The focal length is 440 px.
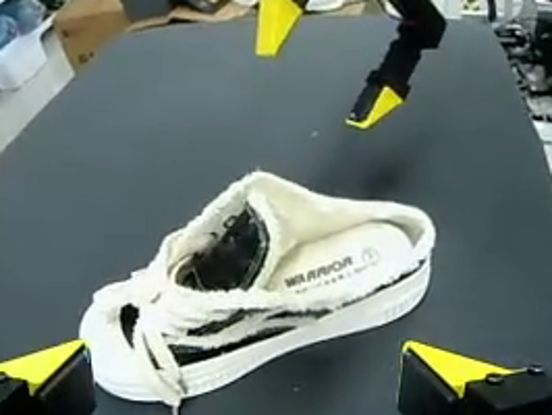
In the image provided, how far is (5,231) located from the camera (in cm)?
42.9

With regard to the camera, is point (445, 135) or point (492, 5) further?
point (492, 5)

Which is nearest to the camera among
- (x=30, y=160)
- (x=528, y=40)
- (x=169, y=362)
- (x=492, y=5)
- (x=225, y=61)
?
(x=169, y=362)

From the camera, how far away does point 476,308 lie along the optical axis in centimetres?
29.6

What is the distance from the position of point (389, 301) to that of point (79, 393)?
0.228 meters

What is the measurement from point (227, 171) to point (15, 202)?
267 millimetres

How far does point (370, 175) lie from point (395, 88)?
4.74 inches

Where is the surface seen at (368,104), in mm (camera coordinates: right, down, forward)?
(65, -72, 299)

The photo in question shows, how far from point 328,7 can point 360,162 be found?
0.997 meters

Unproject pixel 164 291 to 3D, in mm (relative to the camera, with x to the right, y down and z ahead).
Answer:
(-67, 51, 256)

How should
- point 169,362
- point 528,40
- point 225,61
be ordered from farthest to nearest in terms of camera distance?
point 528,40 → point 225,61 → point 169,362

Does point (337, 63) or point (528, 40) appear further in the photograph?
point (528, 40)

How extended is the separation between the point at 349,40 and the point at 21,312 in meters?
0.541

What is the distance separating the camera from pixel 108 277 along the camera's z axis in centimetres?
36.6

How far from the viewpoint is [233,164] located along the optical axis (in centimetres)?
44.2

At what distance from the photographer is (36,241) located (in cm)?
40.9

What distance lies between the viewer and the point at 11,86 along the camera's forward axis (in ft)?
8.383

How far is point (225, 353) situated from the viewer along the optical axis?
0.269 meters

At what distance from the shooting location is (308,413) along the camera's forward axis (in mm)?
265

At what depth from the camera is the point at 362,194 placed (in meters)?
0.388

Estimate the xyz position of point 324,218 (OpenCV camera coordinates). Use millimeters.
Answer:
(35, 8, 313)

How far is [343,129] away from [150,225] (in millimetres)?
221

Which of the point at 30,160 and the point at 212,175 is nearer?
the point at 212,175
